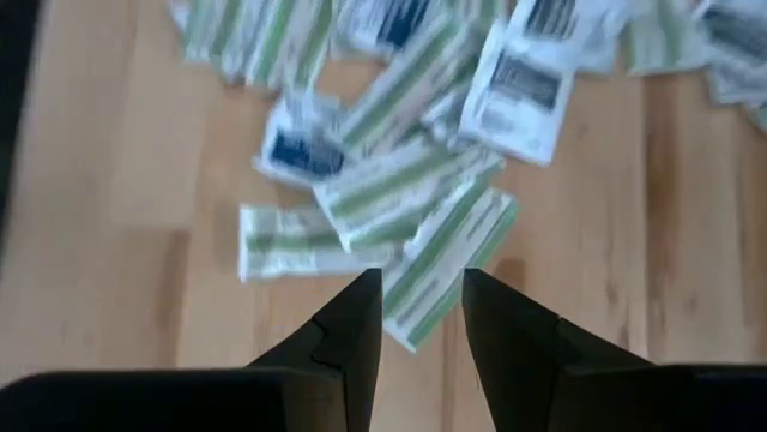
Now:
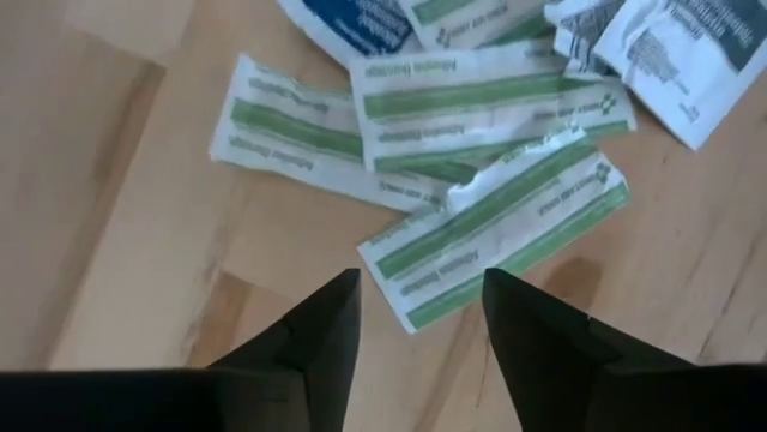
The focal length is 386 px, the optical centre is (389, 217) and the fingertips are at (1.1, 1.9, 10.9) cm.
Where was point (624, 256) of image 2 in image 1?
[533, 247]
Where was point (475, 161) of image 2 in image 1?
[414, 221]
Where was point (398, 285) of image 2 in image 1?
[394, 319]
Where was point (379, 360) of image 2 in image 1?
[398, 380]
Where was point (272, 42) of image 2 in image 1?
[256, 188]
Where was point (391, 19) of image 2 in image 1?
[328, 152]
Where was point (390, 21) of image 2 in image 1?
[327, 153]
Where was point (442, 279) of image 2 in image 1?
[421, 305]
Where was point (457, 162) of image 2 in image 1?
[402, 226]
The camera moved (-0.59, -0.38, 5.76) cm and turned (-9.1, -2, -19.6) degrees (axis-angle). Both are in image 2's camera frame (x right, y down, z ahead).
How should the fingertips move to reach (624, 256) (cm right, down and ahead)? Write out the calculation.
In image 1: (533, 247)
Lens distortion: small
Corrected for the turn = (533, 247) rotated by (9.1, 2, 19.6) degrees = (539, 236)
Disparity in x = 539 - 624 = -85 px
Pixels from centre = 539 - 389 = 150 px
Depth = (focal length × move right - pixels from centre × move ahead) / disparity = (386 × (-0.59) - 150 × 5.76) / (-85) = (-227.74 - 864) / (-85) = -1091.74 / (-85) = 12.8 cm
Right of the camera = (x - centre x) × depth / focal length = (624 - 389) × 12.8 / 386 = 7.8 cm
Down from the camera = (y - centre y) × depth / focal length = (256 - 217) × 12.8 / 386 = 1.3 cm
Offset = (right, down, depth) - fingertips = (7.8, 1.3, 12.8) - (1.1, 1.9, 10.9) = (6.7, -0.6, 1.9) cm
If I closed now, would that point be between the fingertips? no
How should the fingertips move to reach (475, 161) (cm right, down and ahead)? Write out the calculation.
In image 1: (414, 221)
Lens distortion: small
Corrected for the turn = (414, 221) rotated by (9.1, 2, 19.6) degrees = (435, 171)
Disparity in x = 435 - 475 = -40 px
Pixels from centre = 435 - 389 = 46 px
Depth = (focal length × move right - pixels from centre × move ahead) / disparity = (386 × (-0.59) - 46 × 5.76) / (-40) = (-227.74 - 264.96) / (-40) = -492.7 / (-40) = 12.3 cm
Right of the camera = (x - centre x) × depth / focal length = (475 - 389) × 12.3 / 386 = 2.7 cm
Down from the camera = (y - centre y) × depth / focal length = (161 - 217) × 12.3 / 386 = -1.8 cm
Offset = (right, down, depth) - fingertips = (2.7, -1.8, 12.3) - (1.1, 1.9, 10.9) = (1.6, -3.7, 1.4) cm
If I closed now, would that point be between the fingertips? no
